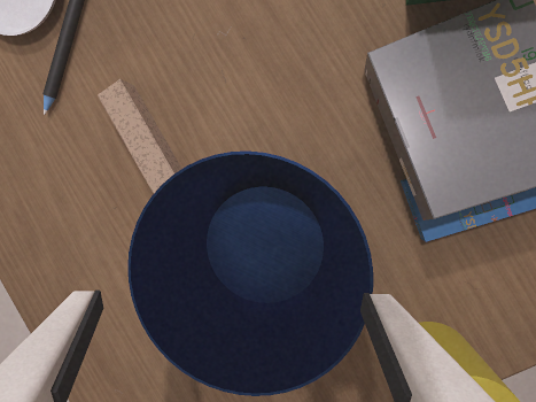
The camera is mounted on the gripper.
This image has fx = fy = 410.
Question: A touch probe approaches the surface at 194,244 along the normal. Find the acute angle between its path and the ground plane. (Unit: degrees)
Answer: About 20 deg.

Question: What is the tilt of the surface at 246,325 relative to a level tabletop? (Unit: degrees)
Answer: About 72 deg.

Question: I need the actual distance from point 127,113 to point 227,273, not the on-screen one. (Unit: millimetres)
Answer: About 104 mm.

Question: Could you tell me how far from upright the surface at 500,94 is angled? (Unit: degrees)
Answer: About 81 deg.

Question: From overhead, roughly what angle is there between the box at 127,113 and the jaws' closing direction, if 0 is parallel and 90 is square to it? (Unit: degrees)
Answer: About 59 deg.

